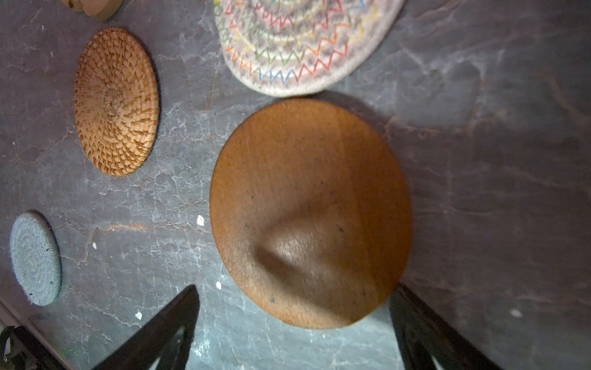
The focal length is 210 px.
How far off are the gripper fingertips from the flat matte brown disc @ (310, 211) in millimetres?
38 millimeters.
